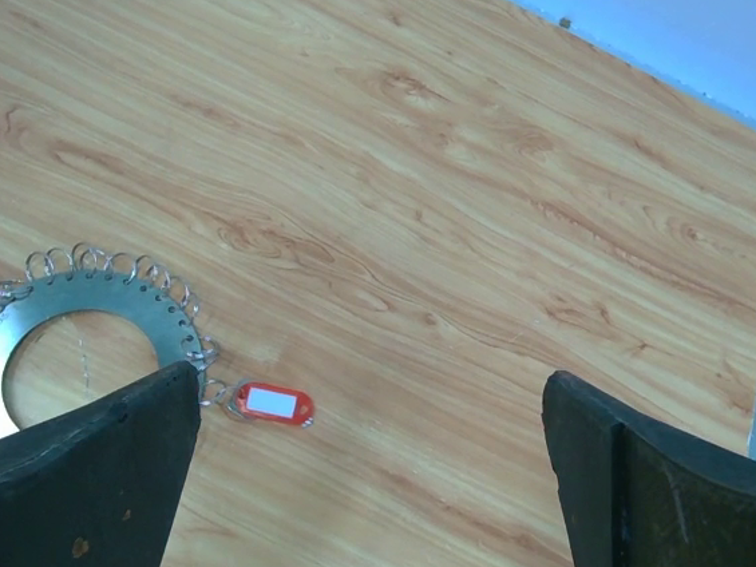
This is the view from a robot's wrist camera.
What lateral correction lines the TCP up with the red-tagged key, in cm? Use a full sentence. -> The lateral move that lines the hand up with the red-tagged key is 7.4cm left.
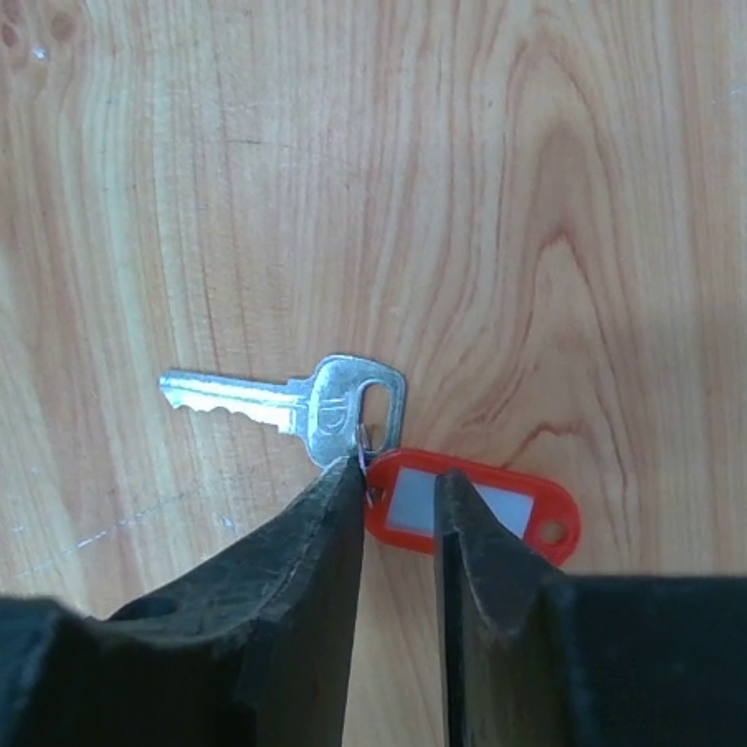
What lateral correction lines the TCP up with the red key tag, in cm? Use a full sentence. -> The lateral move that lines the hand up with the red key tag is 2.9cm right.
